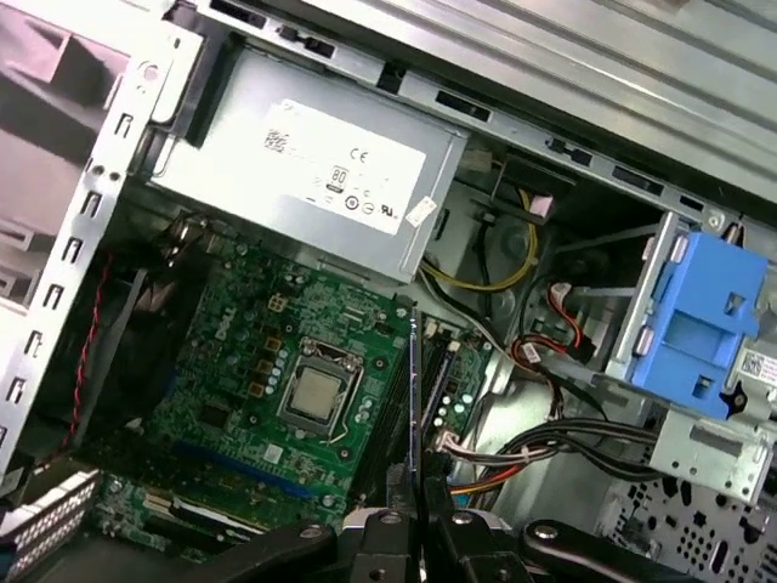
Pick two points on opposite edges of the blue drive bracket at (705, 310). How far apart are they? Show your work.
Actual size: about 8.0 cm
Edges: (673, 401), (730, 244)
Size in the image = sqrt((730 - 673)^2 + (401 - 244)^2) = 167 px
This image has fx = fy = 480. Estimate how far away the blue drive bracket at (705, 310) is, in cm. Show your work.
Depth = focal length * actual size / size in the image = 480 * 8.0 / 167 = 23.0 cm
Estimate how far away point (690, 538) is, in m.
0.318
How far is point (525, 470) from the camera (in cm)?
40.0
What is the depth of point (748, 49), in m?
0.230
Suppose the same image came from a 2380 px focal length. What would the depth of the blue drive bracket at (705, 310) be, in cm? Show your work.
Depth = focal length * actual size / size in the image = 2380 * 8.0 / 167 = 114.0 cm
